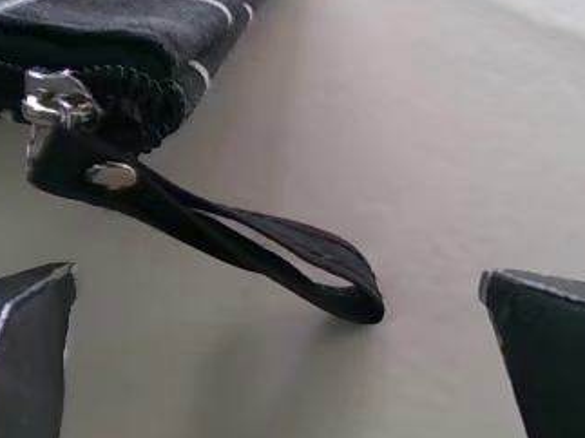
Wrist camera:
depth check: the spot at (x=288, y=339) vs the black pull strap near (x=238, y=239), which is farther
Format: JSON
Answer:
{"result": "spot at (x=288, y=339)"}
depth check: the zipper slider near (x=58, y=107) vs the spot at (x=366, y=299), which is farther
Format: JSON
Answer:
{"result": "spot at (x=366, y=299)"}
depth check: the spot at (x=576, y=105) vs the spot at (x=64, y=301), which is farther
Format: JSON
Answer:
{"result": "spot at (x=576, y=105)"}
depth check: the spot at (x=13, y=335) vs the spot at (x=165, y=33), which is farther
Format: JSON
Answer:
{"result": "spot at (x=165, y=33)"}
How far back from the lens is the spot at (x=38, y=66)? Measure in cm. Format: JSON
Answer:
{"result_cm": 9.3}
